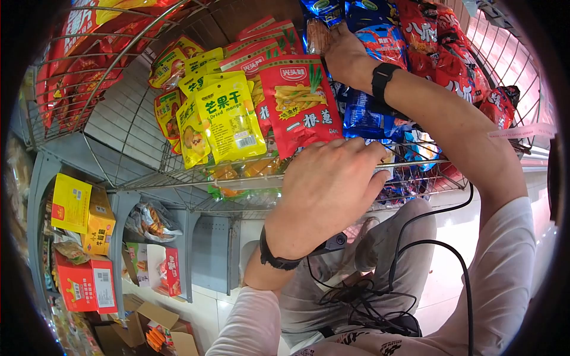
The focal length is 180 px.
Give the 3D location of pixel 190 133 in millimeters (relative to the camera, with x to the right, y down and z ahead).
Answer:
(-216, -110, 378)

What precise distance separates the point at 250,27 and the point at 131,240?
1080mm

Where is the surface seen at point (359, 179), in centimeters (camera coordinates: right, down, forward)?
(7.0, 0.0, 15.9)

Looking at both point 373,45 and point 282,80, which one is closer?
point 373,45

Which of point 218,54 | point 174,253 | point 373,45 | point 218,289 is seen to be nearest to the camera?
point 373,45

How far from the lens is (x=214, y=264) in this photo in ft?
3.010

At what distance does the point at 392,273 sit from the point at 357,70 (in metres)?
0.316

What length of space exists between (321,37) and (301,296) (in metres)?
0.661

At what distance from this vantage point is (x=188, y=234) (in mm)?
644

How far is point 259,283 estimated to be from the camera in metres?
0.289

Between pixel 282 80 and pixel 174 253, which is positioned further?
pixel 174 253

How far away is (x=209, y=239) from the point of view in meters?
0.950

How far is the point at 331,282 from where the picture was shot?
0.792 m

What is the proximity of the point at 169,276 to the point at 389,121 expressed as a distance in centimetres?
82.3

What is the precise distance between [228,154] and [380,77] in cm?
31.5

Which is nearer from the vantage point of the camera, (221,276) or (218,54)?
(218,54)

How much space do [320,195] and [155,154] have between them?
1.813 feet

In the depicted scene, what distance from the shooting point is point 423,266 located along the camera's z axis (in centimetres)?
30.9

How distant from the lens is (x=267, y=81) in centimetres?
33.6

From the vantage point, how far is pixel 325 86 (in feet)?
1.122

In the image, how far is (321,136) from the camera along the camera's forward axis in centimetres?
31.1

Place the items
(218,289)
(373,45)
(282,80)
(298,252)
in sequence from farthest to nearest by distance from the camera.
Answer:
(218,289) → (282,80) → (373,45) → (298,252)

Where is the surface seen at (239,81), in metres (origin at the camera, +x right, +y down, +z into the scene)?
(-0.091, -0.202, 0.326)
